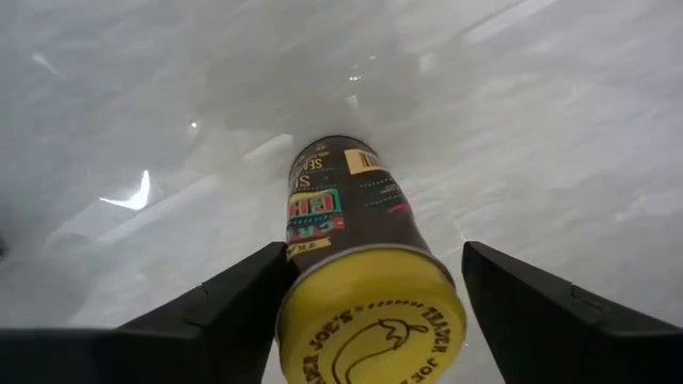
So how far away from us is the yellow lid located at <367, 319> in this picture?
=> 0.082 metres
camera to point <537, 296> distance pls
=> 0.071 metres
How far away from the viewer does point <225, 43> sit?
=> 0.145 metres
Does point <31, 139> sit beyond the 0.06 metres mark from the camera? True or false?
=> True
